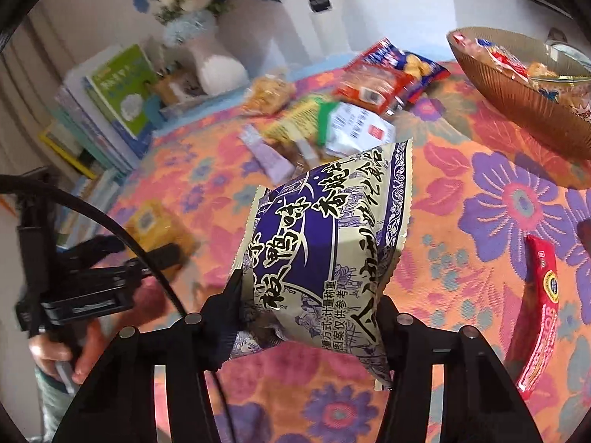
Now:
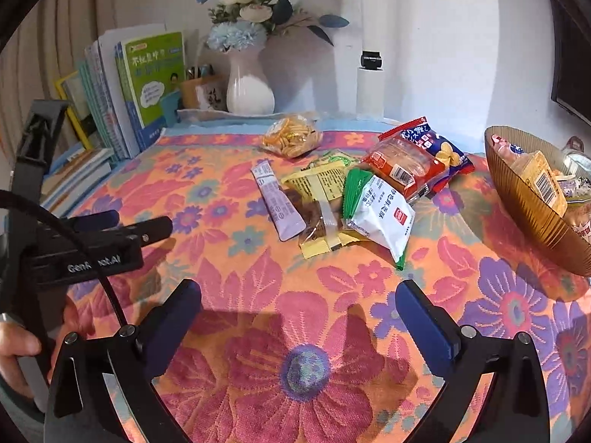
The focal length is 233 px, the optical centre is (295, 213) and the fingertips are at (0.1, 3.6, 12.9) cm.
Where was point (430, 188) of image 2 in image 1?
[405, 101]
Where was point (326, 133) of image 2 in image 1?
[298, 82]
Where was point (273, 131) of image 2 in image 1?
[249, 97]
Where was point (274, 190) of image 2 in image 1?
[260, 146]
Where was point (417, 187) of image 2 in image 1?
[389, 102]
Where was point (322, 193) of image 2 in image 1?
[297, 133]
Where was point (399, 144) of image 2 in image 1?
[363, 69]
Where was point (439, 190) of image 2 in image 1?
[416, 101]
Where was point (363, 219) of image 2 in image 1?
[338, 143]
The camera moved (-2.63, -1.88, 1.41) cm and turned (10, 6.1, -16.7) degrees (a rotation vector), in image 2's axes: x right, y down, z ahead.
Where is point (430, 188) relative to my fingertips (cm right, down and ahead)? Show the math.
In image 1: (405, 101)
Lens distortion: too large to triangulate
Estimated depth ≈ 21.0 cm
Right of the camera ≈ 13.9 cm
Down from the camera ≈ -2.6 cm
Offset = (right, down, depth) − fingertips = (13.9, -2.6, 21.0) − (0.1, 3.6, 12.9) = (13.8, -6.2, 8.1) cm
Is that point where the fingertips would close? no
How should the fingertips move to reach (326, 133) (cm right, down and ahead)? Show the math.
In image 1: (298, 82)
Lens distortion: too large to triangulate
Estimated depth ≈ 33.0 cm
Right of the camera ≈ 4.5 cm
Down from the camera ≈ -12.0 cm
Offset = (right, down, depth) − fingertips = (4.5, -12.0, 33.0) − (0.1, 3.6, 12.9) = (4.4, -15.6, 20.1) cm
Is that point where the fingertips would close? no
